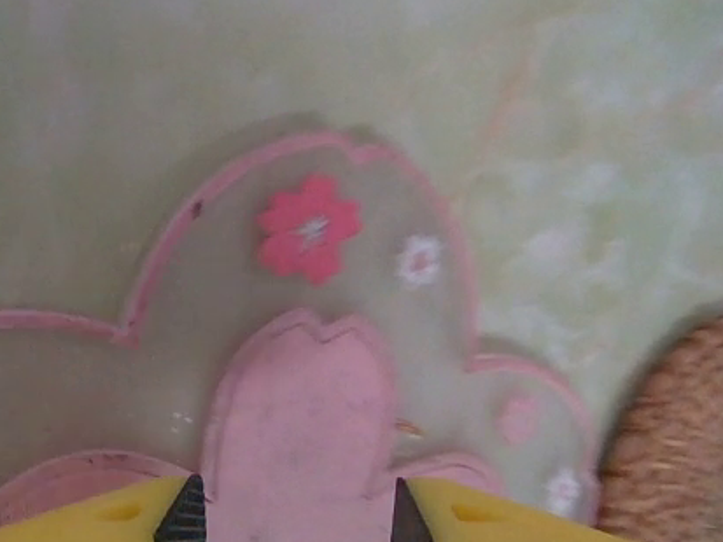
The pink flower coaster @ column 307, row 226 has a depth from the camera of 11.3 centimeters.
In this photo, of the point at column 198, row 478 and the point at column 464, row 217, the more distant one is the point at column 464, row 217.
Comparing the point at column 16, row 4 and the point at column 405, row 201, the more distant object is the point at column 405, row 201.
